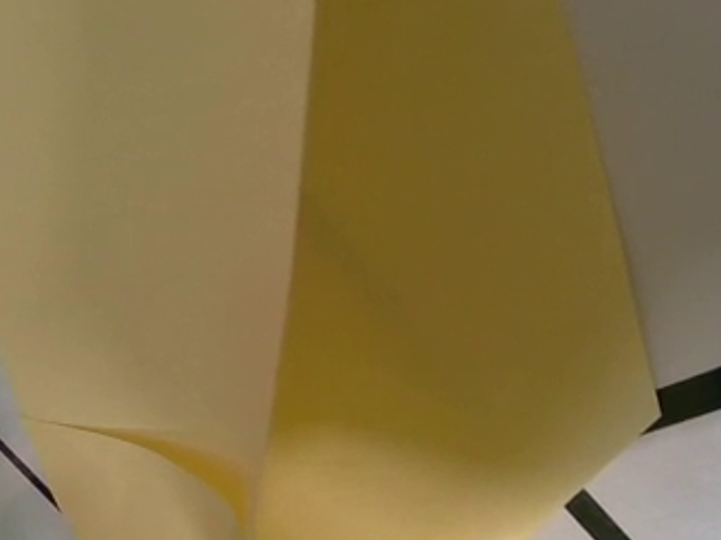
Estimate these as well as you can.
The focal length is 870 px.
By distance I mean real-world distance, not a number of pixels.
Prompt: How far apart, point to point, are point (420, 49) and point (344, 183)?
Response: 0.016 meters

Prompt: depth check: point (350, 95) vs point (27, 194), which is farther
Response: Point (27, 194)

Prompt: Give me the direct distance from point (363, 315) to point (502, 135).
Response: 0.026 meters

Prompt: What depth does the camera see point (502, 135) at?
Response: 0.074 meters

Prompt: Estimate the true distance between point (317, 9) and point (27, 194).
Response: 0.054 meters

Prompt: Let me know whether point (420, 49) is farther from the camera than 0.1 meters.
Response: No

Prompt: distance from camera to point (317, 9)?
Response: 0.074 meters

